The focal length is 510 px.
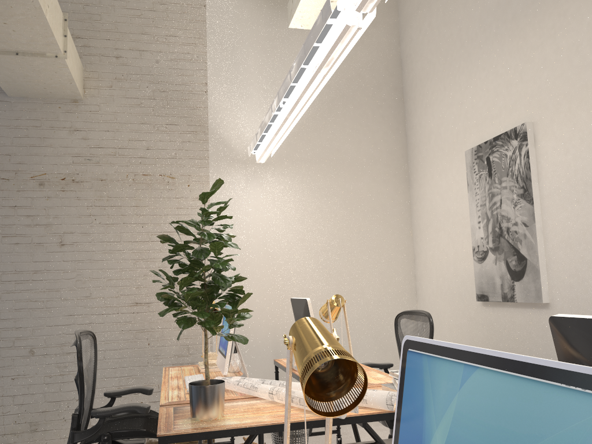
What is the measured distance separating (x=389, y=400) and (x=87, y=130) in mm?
3534

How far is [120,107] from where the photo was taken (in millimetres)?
4547

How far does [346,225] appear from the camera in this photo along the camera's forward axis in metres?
4.91

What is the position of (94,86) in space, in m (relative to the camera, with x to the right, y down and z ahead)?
(-1.77, -1.26, 4.51)

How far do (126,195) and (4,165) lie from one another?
1002 millimetres

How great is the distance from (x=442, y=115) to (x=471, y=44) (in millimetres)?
647

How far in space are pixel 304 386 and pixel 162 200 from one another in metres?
3.83

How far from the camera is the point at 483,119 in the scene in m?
3.92

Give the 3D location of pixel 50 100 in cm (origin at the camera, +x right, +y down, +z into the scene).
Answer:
(-212, -111, 441)

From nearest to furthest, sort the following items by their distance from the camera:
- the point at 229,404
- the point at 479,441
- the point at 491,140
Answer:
the point at 479,441
the point at 229,404
the point at 491,140

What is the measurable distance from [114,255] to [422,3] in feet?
11.9

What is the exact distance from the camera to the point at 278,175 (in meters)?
4.82

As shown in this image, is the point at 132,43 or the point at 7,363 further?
the point at 132,43

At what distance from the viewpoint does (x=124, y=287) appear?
14.3 feet

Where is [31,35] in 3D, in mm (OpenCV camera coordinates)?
(-1724, -1267, 3341)

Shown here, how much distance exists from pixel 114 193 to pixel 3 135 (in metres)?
1.01

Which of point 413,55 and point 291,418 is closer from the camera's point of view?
point 291,418

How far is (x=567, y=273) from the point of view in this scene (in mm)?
3102

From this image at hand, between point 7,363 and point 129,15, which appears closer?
point 7,363

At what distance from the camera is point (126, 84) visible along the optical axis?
15.0 feet

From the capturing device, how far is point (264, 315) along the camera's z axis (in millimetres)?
4626

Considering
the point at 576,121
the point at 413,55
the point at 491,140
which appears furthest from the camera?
the point at 413,55

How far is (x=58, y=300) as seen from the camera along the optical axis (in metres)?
4.24
